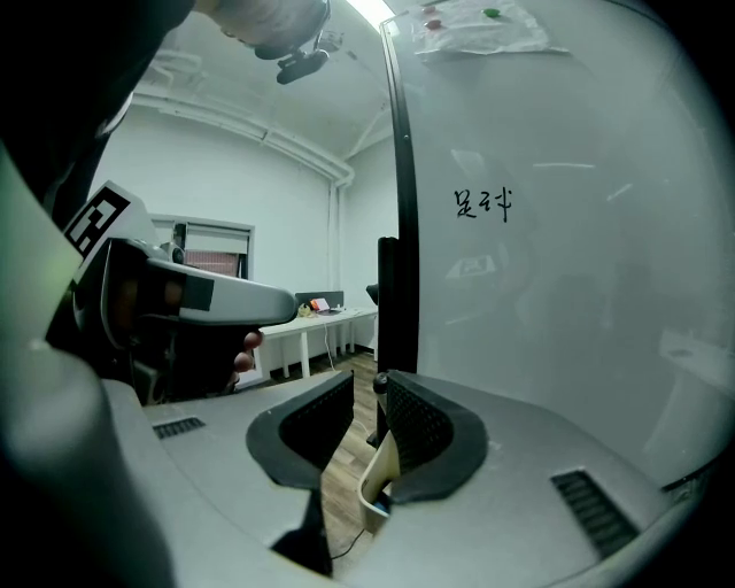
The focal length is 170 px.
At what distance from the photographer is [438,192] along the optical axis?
5.47 inches

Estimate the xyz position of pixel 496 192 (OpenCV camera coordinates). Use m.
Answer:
(0.104, -0.079, 0.111)

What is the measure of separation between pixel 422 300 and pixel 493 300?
6.1cm

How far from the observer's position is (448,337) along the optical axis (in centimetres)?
14.2

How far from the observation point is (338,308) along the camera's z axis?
7.774 ft

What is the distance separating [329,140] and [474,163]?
120.50 inches

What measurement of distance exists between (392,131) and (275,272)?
2.60 meters

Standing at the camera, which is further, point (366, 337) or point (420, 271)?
point (366, 337)

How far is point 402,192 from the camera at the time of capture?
15.8 centimetres

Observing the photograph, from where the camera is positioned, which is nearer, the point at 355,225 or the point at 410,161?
the point at 410,161

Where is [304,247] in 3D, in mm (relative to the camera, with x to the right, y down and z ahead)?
(-843, -564, 2194)

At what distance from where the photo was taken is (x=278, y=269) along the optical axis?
76.31 inches

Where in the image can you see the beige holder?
(379,472)

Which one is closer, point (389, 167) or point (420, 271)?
point (420, 271)

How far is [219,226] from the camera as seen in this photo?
147.7 cm

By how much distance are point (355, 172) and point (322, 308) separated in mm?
2171

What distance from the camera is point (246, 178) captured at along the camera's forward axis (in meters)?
1.54

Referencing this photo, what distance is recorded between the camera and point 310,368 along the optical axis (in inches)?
85.30
